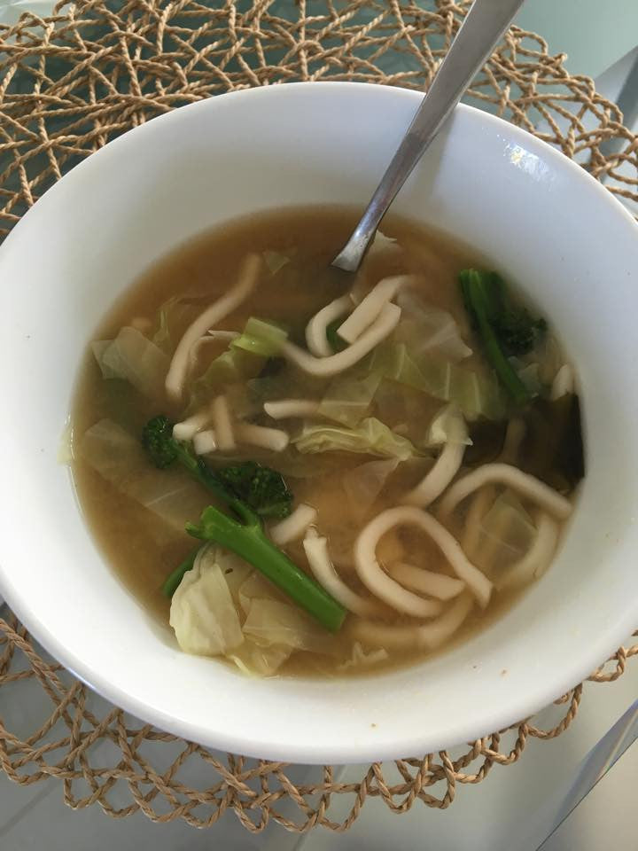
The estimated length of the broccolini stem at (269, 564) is 52 mm.
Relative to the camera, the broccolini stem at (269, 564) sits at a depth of 336 mm.
